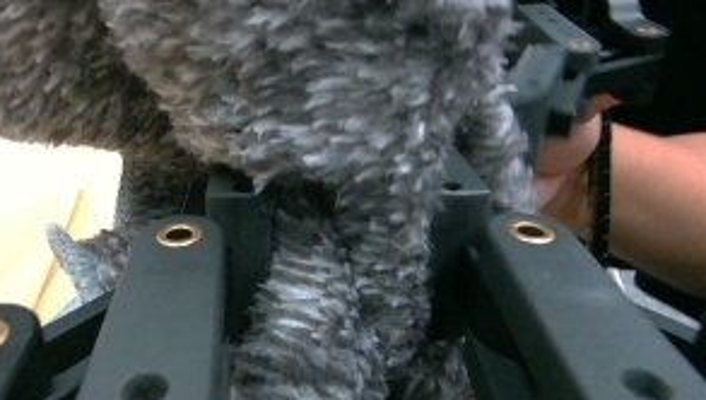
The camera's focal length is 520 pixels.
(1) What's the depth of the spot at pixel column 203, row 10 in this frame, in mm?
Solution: 72mm
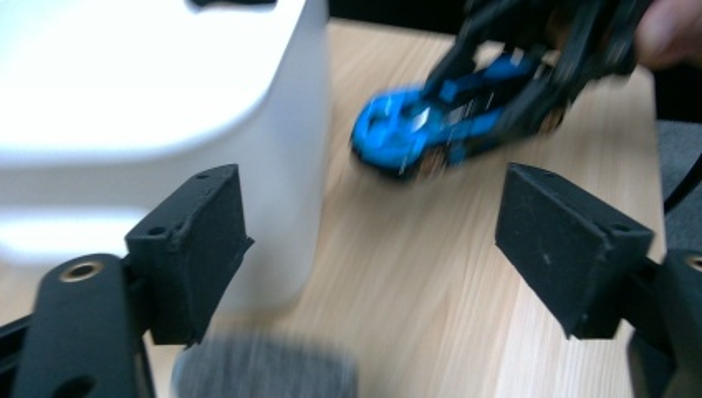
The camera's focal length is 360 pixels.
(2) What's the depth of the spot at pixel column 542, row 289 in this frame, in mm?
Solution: 87mm
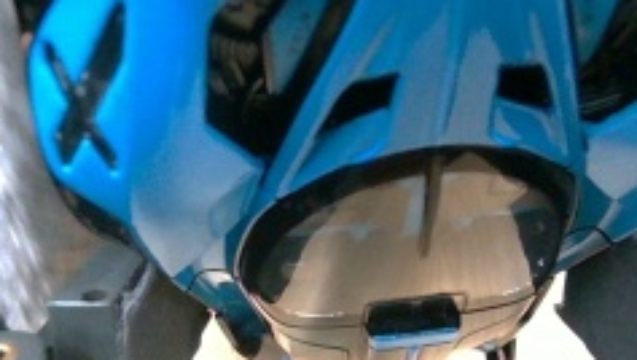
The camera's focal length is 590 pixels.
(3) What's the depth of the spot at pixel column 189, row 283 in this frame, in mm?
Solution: 67mm
